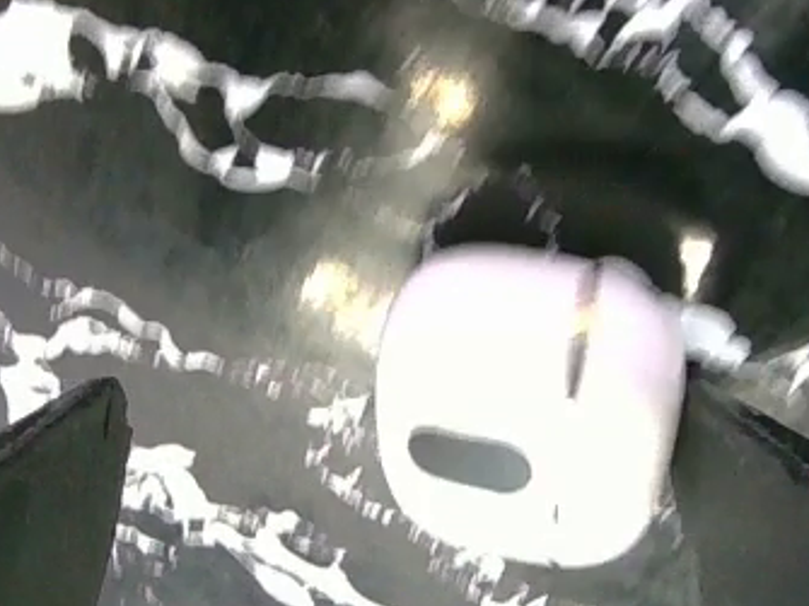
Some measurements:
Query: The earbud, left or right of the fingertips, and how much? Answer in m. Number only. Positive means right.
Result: +0.020
